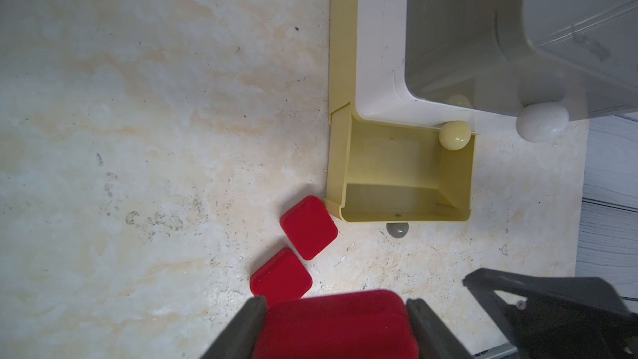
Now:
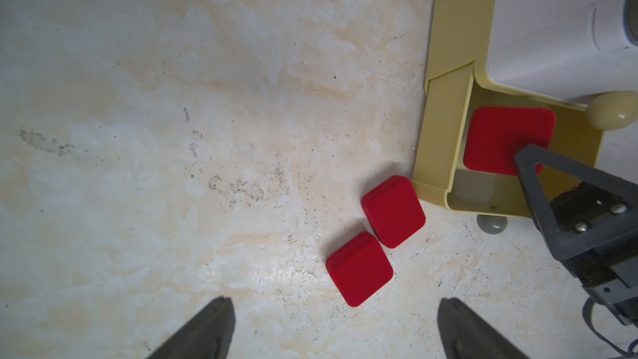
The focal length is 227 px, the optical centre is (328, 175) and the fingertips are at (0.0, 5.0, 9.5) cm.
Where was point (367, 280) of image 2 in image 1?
[287, 291]
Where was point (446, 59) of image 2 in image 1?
[338, 97]
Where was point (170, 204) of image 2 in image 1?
[86, 242]
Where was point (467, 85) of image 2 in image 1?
[348, 120]
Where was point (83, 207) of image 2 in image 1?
out of view
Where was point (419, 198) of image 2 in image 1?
[330, 214]
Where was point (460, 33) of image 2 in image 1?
[343, 78]
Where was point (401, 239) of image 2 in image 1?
[316, 251]
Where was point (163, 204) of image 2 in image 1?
[78, 243]
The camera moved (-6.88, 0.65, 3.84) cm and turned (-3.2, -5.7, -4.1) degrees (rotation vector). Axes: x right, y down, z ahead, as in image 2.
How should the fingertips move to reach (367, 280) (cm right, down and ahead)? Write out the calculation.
Same point in image 1: (287, 291)
Lens distortion: small
With the camera's turn undone = (287, 291) rotated by (3.2, 5.7, 4.1) degrees = (303, 272)
Shift in x = 303 - 367 = -64 px
Pixels from centre = 303 - 328 = -25 px
Depth = (focal length * move right - pixels from centre * move ahead) / shift = (227 * (-6.88) - (-25) * 3.84) / (-64) = (-1561.76 - (-96)) / (-64) = -1465.76 / (-64) = 22.9 cm
Right of the camera: about 3.8 cm
Down from the camera: about 9.8 cm
Offset = (right, down, depth) - fingertips = (3.8, 9.8, 22.9) - (0.0, 5.0, 9.5) = (3.8, 4.8, 13.4) cm
Between the fingers? no
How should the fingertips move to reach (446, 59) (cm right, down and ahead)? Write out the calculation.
Same point in image 1: (338, 97)
Lens distortion: small
With the camera's turn undone = (338, 97) rotated by (3.2, 5.7, 4.1) degrees = (367, 83)
Shift in x = 367 - 446 = -79 px
Pixels from centre = 367 - 328 = 39 px
Depth = (focal length * move right - pixels from centre * move ahead) / shift = (227 * (-6.88) - 39 * 3.84) / (-79) = (-1561.76 - 149.76) / (-79) = -1711.52 / (-79) = 21.7 cm
Right of the camera: about 11.3 cm
Down from the camera: about -10.4 cm
Offset = (right, down, depth) - fingertips = (11.3, -10.4, 21.7) - (0.0, 5.0, 9.5) = (11.3, -15.4, 12.2) cm
Between the fingers? no
